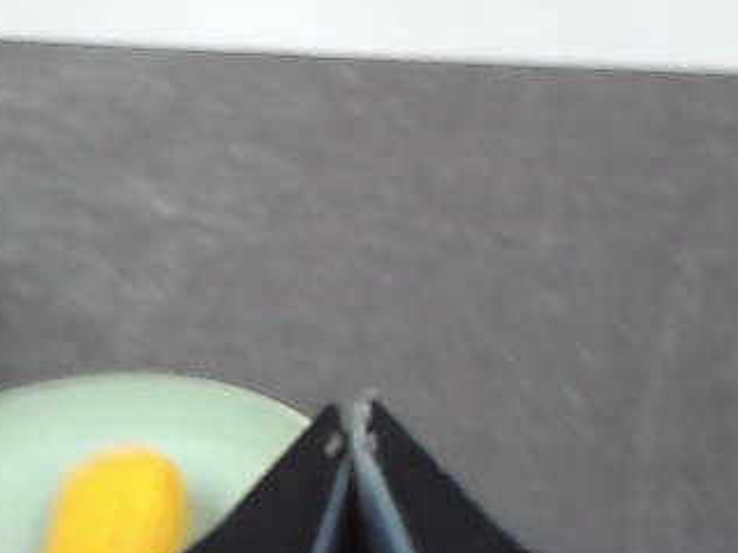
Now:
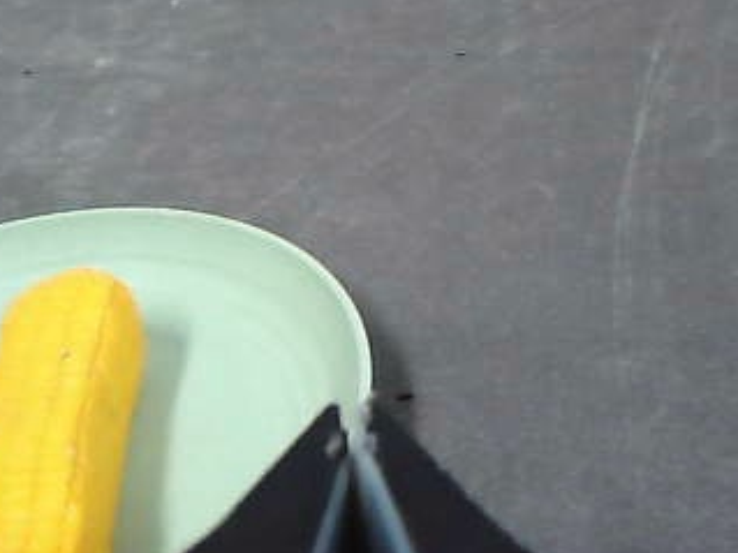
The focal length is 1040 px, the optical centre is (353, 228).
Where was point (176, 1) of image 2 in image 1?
[237, 151]
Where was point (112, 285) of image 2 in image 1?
[162, 465]
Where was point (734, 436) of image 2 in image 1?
out of view
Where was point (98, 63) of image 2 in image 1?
[160, 209]
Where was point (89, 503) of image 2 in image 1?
out of view
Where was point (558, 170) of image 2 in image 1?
[586, 376]
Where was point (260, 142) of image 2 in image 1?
[306, 311]
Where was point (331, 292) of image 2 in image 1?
hidden
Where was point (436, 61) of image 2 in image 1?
[477, 245]
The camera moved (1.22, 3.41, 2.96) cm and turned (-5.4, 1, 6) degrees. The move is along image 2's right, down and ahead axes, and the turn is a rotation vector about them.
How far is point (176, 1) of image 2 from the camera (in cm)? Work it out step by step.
Same point in image 1: (237, 151)
Lens distortion: small
Corrected for the turn = (237, 151) rotated by (5.4, -1, -6) degrees = (205, 65)
Shift in y = 65 - 1 = 64 px
Pixels from centre = 65 - 228 = -163 px
Depth = (focal length * move down - pixels from centre * move ahead) / shift = (1040 * 3.41 - (-163) * 2.96) / 64 = (3546.4 - (-482.48)) / 64 = 4028.88 / 64 = 63.0 cm
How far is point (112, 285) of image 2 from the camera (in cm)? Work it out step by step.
Same point in image 1: (162, 465)
Lens distortion: small
Corrected for the turn = (162, 465) rotated by (5.4, -1, -6) degrees = (167, 384)
Shift in y = 384 - 285 = 99 px
Pixels from centre = 384 - 228 = 156 px
Depth = (focal length * move down - pixels from centre * move ahead) / shift = (1040 * 3.41 - 156 * 2.96) / 99 = (3546.4 - 461.76) / 99 = 3084.64 / 99 = 31.2 cm
